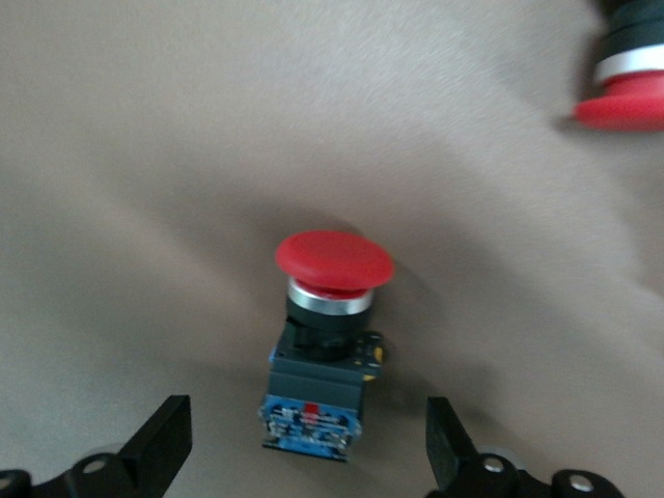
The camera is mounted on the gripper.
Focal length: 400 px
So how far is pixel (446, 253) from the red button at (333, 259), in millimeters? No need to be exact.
45 millimeters.
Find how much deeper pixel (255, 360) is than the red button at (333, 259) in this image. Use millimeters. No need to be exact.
42 millimeters.
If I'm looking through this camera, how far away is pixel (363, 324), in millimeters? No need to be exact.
138 millimeters.
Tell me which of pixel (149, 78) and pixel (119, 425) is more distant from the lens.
Pixel (119, 425).
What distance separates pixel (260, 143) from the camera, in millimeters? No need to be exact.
140 millimeters.
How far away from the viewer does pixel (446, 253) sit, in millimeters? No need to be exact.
144 millimeters.
